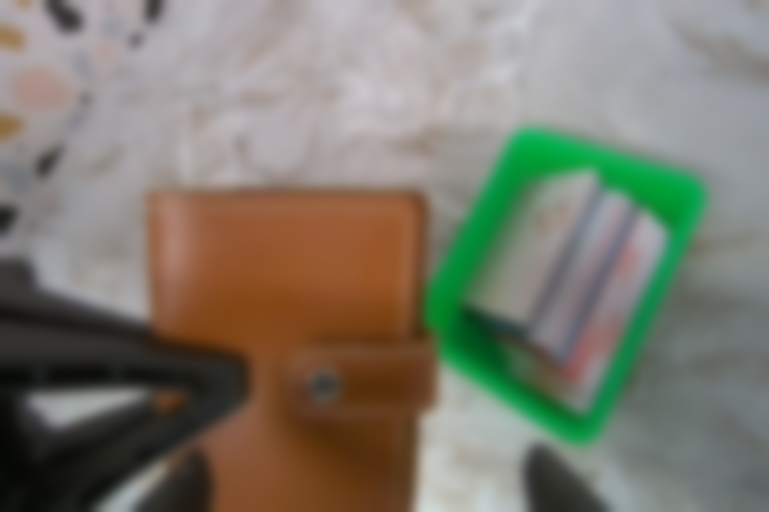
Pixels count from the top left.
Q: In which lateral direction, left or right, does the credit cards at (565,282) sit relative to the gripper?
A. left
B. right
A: B.
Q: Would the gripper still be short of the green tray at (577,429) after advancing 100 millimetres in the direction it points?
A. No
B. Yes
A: A.
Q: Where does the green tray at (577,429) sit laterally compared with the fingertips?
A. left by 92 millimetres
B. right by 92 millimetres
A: B.
